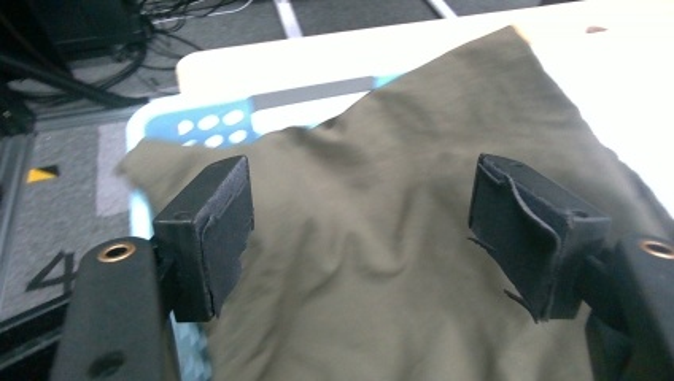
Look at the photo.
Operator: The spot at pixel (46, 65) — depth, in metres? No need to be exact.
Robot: Estimated at 1.05 metres.
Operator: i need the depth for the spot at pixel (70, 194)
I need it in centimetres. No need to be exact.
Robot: The depth is 101 centimetres.
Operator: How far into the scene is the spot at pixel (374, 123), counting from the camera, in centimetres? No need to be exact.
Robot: 23 centimetres, roughly.
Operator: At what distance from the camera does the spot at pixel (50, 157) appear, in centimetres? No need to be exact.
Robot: Roughly 108 centimetres.
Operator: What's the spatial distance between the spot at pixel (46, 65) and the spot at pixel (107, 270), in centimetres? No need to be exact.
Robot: Close to 135 centimetres.
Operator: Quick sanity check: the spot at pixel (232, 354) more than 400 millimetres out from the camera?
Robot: Nope
